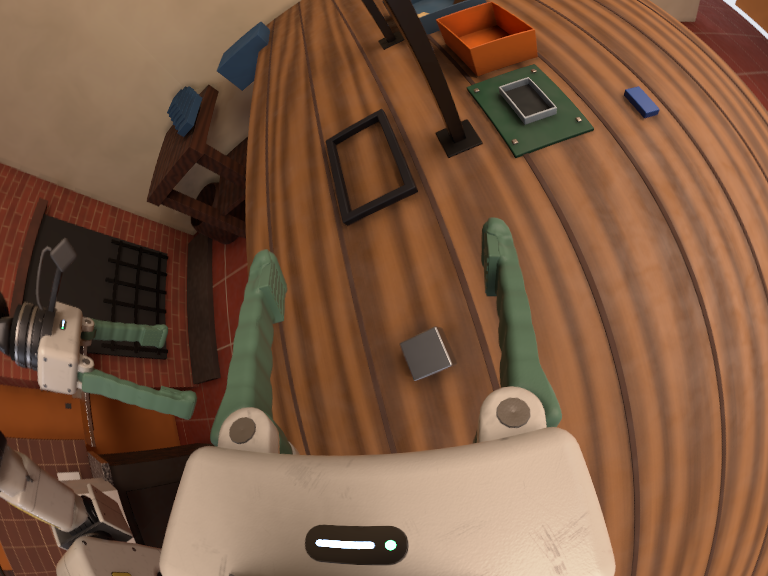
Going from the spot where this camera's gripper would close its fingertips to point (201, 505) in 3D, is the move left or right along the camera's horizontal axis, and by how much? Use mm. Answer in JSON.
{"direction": "left", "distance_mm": 38}

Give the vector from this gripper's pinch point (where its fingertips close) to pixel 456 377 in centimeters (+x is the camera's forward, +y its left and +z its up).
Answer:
(13.4, -8.5, -12.1)

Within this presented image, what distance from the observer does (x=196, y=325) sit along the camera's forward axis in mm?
1867

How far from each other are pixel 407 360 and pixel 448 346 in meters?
0.05

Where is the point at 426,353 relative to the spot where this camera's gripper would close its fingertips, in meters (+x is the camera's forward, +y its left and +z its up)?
(0.124, -0.048, -0.090)

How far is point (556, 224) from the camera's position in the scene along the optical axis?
289 mm

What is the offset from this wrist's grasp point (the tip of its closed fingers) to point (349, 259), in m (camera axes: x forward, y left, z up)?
(0.224, 0.045, 0.019)

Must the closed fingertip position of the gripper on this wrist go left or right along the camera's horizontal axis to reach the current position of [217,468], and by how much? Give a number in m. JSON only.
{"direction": "left", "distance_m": 0.036}

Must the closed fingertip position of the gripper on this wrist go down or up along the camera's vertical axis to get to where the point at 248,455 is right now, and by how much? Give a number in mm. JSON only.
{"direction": "down", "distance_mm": 61}

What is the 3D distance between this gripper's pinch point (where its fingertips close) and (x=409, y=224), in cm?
20.7

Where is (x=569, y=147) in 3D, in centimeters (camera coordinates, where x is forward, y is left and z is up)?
(29.2, -24.1, 18.2)

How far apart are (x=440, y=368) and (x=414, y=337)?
0.04 metres

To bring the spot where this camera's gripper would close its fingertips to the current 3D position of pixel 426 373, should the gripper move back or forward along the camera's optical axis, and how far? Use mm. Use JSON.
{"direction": "forward", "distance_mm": 119}

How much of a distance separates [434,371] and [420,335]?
0.136 feet

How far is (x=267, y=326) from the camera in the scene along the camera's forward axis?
133mm

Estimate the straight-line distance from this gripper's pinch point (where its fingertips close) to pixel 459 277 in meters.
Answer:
0.18

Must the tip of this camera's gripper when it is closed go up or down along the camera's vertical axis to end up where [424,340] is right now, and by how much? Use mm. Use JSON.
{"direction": "down", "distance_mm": 76}

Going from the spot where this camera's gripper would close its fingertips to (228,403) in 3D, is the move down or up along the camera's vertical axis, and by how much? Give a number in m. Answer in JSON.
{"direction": "down", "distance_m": 0.060}

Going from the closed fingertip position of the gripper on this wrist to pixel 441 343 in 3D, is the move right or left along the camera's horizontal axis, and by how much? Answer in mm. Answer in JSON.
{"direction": "right", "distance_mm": 63}

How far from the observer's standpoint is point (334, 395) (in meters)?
0.37
